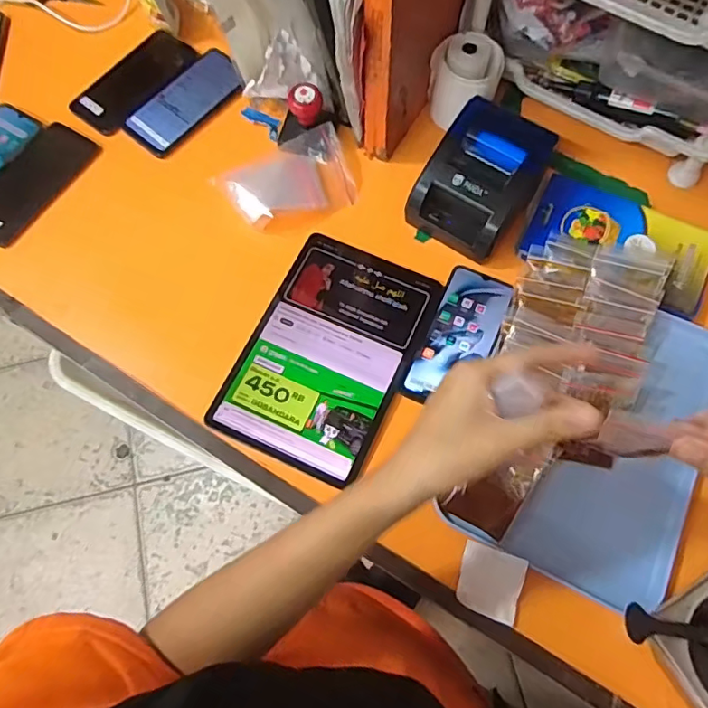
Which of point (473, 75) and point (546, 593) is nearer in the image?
point (546, 593)

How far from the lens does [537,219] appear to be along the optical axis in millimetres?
602

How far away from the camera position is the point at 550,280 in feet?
1.883

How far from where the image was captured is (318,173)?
634 millimetres

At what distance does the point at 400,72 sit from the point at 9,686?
581 millimetres

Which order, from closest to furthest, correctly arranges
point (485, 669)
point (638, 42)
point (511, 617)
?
1. point (511, 617)
2. point (638, 42)
3. point (485, 669)

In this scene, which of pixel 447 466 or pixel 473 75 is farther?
pixel 473 75

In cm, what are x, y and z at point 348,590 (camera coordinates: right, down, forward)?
(-0.6, 25.1, 56.3)

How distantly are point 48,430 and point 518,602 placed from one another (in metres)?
1.310

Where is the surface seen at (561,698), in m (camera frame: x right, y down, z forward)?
(0.444, 0.739, 1.133)

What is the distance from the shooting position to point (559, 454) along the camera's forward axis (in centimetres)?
48.7

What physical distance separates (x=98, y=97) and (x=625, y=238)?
2.202ft

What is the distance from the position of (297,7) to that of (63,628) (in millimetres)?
571

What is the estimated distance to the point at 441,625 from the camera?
3.855 feet

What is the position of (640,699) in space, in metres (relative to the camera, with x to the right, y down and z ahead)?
(0.243, 0.293, 0.448)

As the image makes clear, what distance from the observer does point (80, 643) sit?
30.6cm

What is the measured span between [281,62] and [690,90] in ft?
1.465

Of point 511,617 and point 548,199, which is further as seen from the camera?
point 548,199

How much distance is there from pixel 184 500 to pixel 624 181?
1.177 metres

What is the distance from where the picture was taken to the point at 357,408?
1.773ft

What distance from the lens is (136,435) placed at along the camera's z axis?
4.546 ft

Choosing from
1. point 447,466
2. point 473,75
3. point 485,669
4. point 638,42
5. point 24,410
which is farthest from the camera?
point 24,410

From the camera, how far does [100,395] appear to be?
0.953m
